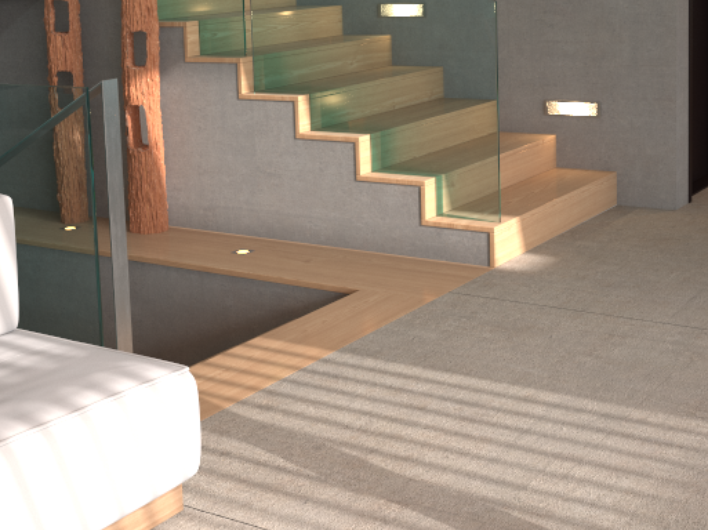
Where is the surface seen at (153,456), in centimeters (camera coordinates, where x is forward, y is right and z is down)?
(284, -46, 44)

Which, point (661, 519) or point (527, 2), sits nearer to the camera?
point (661, 519)

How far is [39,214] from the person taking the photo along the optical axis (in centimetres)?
371

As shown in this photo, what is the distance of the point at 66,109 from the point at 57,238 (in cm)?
41

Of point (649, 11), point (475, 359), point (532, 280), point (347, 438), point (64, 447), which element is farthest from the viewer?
point (649, 11)

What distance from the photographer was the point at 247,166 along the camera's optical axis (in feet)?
19.1

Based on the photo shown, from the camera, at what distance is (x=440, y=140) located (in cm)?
532

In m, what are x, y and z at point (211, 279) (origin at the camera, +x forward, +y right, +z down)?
(5.36, -0.62, 0.06)

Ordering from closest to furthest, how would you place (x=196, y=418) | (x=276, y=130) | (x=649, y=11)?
(x=196, y=418), (x=276, y=130), (x=649, y=11)

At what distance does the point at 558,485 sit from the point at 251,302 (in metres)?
2.31

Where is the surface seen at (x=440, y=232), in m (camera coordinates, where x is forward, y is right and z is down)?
(5.33, 0.37, -0.14)

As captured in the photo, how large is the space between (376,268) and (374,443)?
1.87 metres

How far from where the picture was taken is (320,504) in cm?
309

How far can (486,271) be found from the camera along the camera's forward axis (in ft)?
17.0

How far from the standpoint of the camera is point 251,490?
3168 mm

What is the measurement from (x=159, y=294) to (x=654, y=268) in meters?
2.15

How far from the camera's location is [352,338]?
4.34 m

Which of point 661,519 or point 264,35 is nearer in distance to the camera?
point 661,519

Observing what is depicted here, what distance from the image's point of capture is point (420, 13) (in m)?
5.23

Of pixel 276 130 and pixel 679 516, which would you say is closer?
pixel 679 516

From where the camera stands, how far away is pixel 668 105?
612 cm

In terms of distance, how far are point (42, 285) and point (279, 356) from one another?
0.85 m

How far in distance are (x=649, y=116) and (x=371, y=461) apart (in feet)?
11.2
